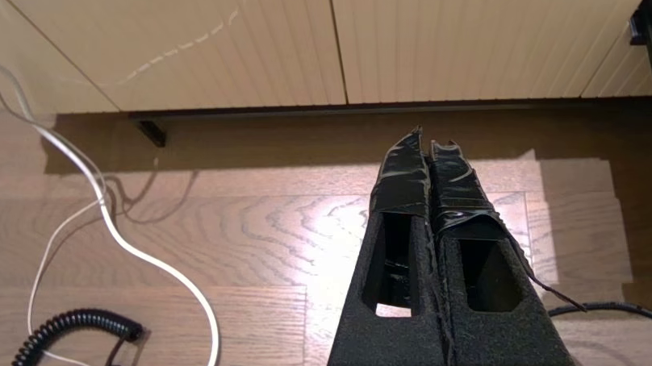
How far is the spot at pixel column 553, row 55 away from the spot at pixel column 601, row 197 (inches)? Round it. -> 11in
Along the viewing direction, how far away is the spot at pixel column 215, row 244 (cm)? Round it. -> 80cm
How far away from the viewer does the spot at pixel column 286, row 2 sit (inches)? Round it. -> 20in
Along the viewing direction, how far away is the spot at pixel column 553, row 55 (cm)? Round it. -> 59cm
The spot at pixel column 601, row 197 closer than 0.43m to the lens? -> no
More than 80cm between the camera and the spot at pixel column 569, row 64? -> no
